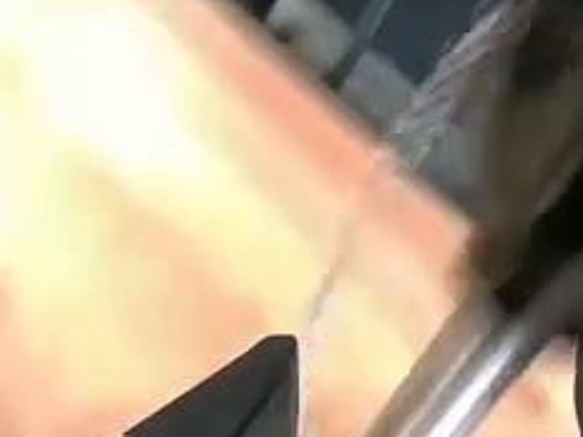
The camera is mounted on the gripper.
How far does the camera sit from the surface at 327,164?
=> 14.8 inches, roughly.
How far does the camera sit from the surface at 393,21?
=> 80.8 inches, roughly.
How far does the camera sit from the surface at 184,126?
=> 14.1 inches, roughly.
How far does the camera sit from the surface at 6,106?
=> 12.7 inches, roughly.
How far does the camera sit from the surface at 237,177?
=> 13.6 inches, roughly.
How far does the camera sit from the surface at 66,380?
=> 9.6 inches, roughly.
